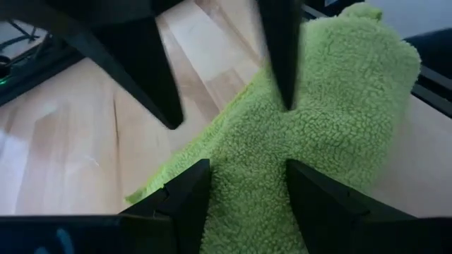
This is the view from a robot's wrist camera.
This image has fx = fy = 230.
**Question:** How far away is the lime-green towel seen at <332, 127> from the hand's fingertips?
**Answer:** 4.4 cm.

